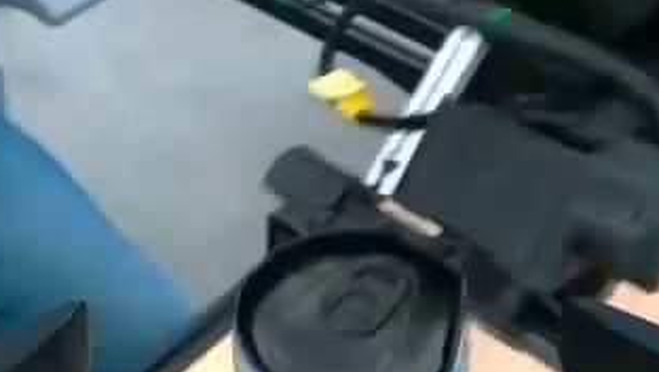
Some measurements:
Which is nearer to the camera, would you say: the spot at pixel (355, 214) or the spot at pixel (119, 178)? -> The spot at pixel (355, 214), it seems.
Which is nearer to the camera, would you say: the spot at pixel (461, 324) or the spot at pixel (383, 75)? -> The spot at pixel (461, 324), it seems.
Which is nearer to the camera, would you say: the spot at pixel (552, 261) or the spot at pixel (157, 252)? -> The spot at pixel (552, 261), it seems.
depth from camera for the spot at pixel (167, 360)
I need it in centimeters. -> 33.9 centimeters or so.
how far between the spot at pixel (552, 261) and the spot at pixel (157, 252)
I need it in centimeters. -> Roughly 137.3 centimeters.
